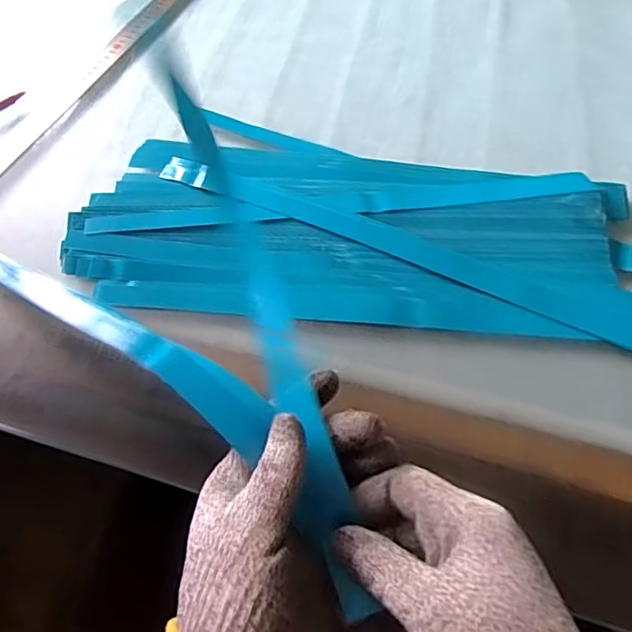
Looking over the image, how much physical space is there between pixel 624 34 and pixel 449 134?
25.2cm

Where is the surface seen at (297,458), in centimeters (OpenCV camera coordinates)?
(-1.2, 6.5, 28.0)

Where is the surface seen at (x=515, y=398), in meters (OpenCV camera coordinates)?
(0.122, 0.047, 0.390)

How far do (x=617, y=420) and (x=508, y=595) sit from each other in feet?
0.598

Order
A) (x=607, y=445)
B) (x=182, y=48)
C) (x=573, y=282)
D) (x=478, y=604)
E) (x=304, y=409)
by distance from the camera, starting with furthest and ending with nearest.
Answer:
1. (x=182, y=48)
2. (x=573, y=282)
3. (x=607, y=445)
4. (x=304, y=409)
5. (x=478, y=604)

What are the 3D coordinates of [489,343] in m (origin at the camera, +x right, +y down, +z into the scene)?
(0.113, 0.014, 0.404)

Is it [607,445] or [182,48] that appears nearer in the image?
[607,445]

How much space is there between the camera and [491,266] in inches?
16.52

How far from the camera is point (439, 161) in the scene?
0.483 m

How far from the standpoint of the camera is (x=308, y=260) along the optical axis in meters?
0.408

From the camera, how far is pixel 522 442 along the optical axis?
0.382m

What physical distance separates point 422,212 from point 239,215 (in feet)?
0.465

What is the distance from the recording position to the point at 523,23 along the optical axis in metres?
0.588

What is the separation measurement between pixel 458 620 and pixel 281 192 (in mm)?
294

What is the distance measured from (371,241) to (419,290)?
1.97 inches

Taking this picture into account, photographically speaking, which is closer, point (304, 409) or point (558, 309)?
point (304, 409)

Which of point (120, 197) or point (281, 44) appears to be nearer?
point (120, 197)

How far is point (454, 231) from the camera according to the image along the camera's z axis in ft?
1.413

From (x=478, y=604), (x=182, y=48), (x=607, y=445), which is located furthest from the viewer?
(x=182, y=48)

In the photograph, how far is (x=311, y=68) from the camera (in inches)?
21.14

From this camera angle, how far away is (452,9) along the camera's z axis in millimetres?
595

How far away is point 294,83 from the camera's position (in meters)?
0.525

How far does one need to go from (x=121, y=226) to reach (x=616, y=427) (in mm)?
360
